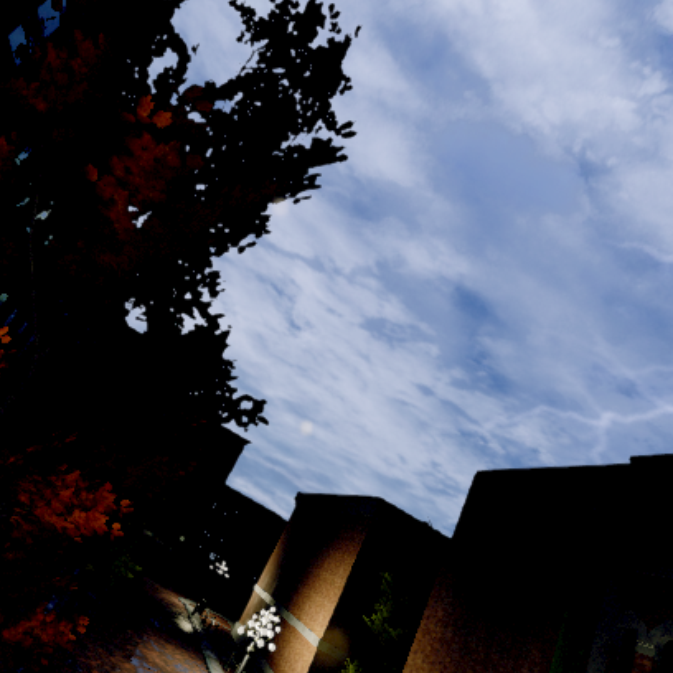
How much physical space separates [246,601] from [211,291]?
57.3 metres

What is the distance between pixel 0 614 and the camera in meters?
4.95

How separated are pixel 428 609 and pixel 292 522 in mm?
20576

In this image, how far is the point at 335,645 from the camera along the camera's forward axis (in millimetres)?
24426

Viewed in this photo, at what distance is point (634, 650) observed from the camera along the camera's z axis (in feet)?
39.8

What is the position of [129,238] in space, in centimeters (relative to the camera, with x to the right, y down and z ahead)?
(-215, -101, 526)

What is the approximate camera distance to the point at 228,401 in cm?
1656

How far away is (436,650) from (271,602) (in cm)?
1786

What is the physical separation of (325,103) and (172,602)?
38.0 m

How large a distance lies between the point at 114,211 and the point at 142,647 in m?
23.3

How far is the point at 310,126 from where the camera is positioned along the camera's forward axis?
5809mm

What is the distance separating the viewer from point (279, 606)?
30794 millimetres

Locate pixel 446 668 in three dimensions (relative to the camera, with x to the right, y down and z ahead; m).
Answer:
(3.23, 10.05, 16.40)

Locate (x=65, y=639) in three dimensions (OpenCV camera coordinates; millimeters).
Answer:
(-2738, 3027, 5102)

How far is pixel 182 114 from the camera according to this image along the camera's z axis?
5267 millimetres

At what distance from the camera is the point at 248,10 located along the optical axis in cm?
584

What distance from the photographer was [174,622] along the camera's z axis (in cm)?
3012

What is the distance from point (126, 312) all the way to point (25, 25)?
26072mm
